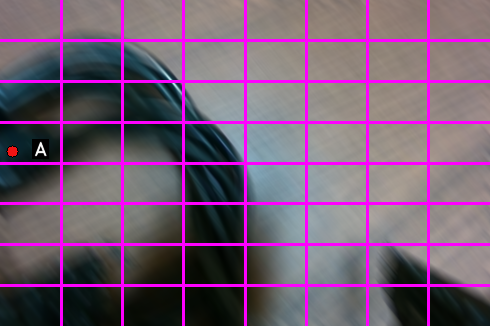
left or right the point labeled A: Left.
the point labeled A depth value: 0.102 m.
